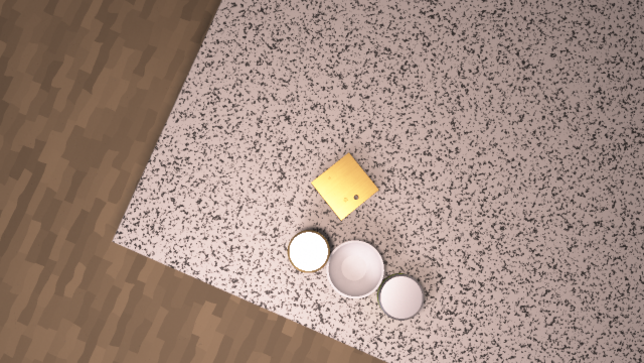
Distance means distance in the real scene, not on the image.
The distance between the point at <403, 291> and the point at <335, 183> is 23.7 centimetres.
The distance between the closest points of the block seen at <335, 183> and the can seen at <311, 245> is 4.4 centimetres.
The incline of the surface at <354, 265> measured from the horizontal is 0°.
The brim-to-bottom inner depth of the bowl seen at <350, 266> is 4.4 centimetres.
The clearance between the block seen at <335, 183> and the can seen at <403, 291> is 13.7 centimetres.
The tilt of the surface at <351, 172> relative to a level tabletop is 0°.
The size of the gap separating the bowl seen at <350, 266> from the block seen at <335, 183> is 4.3 centimetres.
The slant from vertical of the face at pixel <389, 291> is 90°.
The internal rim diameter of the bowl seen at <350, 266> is 9.8 centimetres.
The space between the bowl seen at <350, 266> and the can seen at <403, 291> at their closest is 0.6 centimetres.
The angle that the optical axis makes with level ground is 85°.
